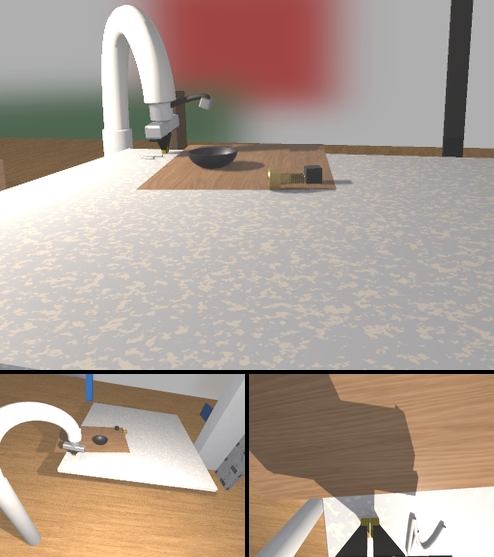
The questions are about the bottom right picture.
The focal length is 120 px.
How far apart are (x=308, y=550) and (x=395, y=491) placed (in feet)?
5.031

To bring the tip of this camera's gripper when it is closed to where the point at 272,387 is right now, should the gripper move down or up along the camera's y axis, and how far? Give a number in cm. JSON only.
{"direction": "up", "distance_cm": 13.0}

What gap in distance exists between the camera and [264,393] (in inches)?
4.15

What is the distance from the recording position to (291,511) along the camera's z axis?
1.067 m

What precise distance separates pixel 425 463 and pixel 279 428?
0.140 m

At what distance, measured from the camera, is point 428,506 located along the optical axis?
130 millimetres

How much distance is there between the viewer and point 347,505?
0.459 ft

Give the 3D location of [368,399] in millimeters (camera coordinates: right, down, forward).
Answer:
(-2, -53, 99)

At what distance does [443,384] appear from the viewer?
0.091 metres

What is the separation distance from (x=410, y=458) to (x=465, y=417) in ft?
0.172

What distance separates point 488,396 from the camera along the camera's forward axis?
0.091 m

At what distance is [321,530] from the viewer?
43.88 inches

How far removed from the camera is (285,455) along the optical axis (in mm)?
124

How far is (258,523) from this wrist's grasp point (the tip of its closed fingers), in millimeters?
1554

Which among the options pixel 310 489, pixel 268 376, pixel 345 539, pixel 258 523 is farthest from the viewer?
pixel 258 523

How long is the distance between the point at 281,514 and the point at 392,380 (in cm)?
138.0

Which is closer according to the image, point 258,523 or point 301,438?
point 301,438

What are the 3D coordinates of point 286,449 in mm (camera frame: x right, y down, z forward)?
(-83, -16, 122)

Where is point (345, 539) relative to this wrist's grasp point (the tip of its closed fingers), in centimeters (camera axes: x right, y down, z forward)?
(-3.1, 3.0, 1.7)

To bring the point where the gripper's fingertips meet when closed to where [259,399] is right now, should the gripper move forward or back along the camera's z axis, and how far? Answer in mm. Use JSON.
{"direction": "back", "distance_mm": 35}

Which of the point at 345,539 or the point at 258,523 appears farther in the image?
the point at 258,523

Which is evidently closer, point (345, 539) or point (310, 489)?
point (310, 489)

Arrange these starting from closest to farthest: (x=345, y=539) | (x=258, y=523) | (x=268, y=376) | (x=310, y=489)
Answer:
(x=268, y=376), (x=310, y=489), (x=345, y=539), (x=258, y=523)

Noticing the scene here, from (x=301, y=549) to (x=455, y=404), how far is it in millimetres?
1642

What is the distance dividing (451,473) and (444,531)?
72 mm

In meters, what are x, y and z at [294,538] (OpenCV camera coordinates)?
(-0.248, 0.237, 0.398)

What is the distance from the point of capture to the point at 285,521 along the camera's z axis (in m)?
1.121
